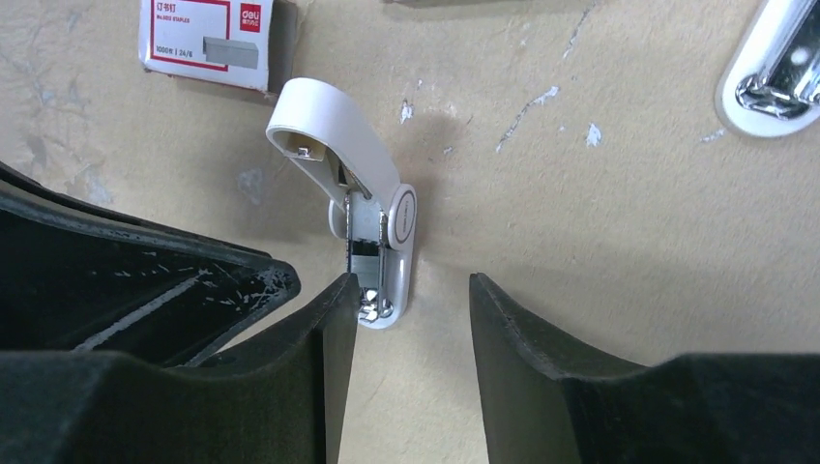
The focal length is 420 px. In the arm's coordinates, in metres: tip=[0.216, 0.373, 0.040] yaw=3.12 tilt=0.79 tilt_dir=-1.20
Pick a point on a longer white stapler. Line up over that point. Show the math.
Longer white stapler: pixel (320, 130)
Spot straight below the gripper: (439, 263)
Error right in the image ~ -0.010 m
Error up in the image ~ 0.050 m
Image right, in the arm's axes = (cos(yaw), sin(yaw)) = (cos(3.12), sin(3.12)) = (-1.000, 0.022)
Image up, in the arm's axes = (-sin(yaw), cos(yaw)) = (-0.022, -1.000)
Move = error right * image right + error up * image up = -0.010 * (-1.000, 0.022) + 0.050 * (-0.022, -1.000) = (0.009, -0.050) m
Goal = tip + move = (0.216, 0.373) + (0.009, -0.050) = (0.225, 0.323) m
Length of the move = sqrt(0.009**2 + (-0.050)**2) = 0.051 m
Lined up to begin with (within 0.02 m)? 0.051 >= 0.02, so no
